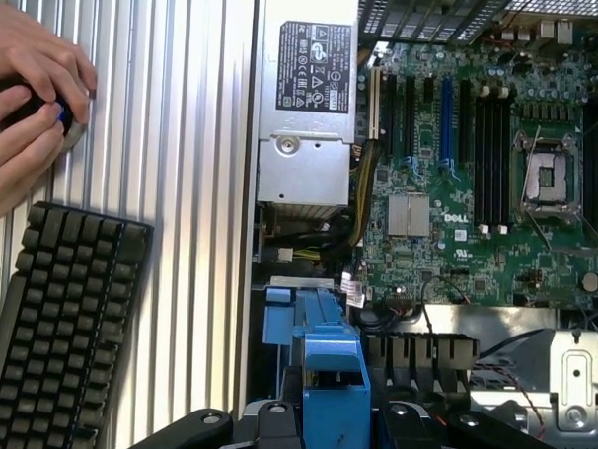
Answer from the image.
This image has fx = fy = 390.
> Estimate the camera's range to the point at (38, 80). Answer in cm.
about 36.3 centimetres
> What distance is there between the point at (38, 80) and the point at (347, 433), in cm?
about 41.4 centimetres
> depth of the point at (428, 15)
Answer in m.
about 0.380 metres
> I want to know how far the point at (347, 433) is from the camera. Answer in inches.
about 4.0 inches
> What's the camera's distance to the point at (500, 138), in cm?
about 42.0 centimetres
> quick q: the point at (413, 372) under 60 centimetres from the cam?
yes
